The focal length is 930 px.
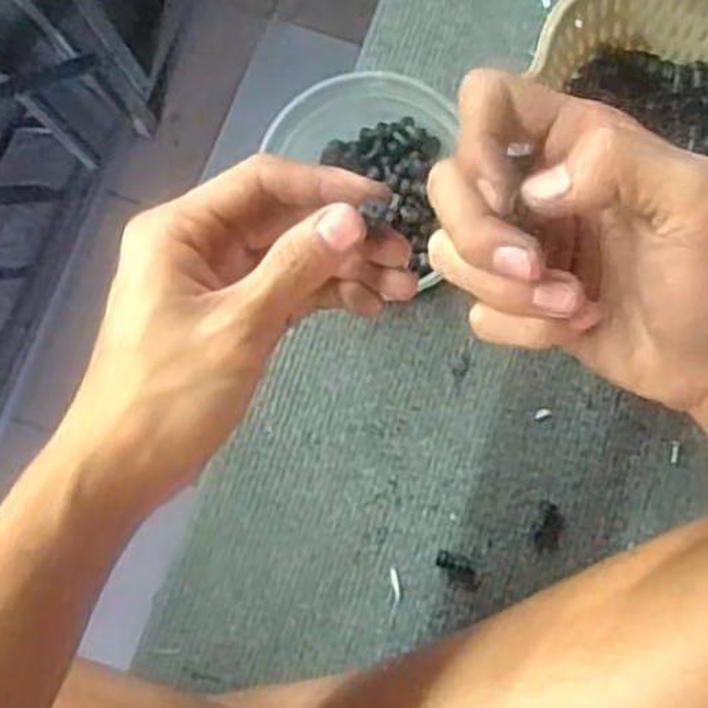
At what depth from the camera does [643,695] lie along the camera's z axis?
0.37m

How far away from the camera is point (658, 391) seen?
318 mm

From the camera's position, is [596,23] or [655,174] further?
[596,23]

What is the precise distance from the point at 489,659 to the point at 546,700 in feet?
0.12

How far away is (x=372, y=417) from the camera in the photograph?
51.1 centimetres

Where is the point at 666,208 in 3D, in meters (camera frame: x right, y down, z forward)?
(0.090, -0.042, 0.259)

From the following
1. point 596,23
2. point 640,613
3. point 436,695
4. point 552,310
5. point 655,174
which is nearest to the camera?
point 655,174

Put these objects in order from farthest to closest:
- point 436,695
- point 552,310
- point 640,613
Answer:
point 436,695, point 640,613, point 552,310

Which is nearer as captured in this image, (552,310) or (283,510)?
(552,310)

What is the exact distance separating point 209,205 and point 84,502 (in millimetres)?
107

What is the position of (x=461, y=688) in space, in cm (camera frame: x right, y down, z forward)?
(4.8, 14.6, 41.8)

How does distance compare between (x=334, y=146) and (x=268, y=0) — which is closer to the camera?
(x=334, y=146)

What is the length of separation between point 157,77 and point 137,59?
0.296ft

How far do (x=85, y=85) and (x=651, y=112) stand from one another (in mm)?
951

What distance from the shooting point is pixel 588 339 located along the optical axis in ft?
1.05

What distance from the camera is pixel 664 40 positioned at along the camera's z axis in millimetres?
487

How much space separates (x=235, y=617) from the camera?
0.51 metres

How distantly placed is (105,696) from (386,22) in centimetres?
38.1

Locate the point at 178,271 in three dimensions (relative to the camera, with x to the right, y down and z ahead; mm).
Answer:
(-59, -29, 323)

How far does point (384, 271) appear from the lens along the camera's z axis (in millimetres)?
343

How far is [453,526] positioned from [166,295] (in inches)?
9.61

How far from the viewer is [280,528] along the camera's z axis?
1.671ft

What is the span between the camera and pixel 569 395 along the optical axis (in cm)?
50.1
